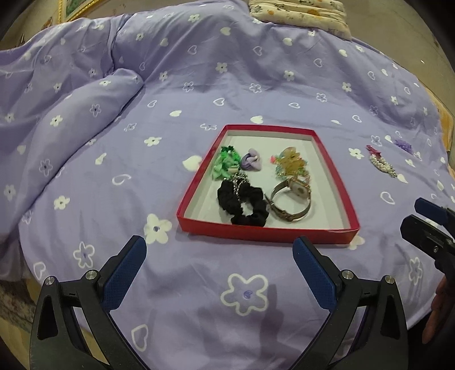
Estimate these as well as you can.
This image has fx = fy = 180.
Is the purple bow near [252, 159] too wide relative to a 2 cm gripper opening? Yep.
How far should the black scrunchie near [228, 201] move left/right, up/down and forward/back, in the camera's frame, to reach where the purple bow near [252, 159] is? 4.5 cm right / 6.3 cm up / 8.5 cm forward.
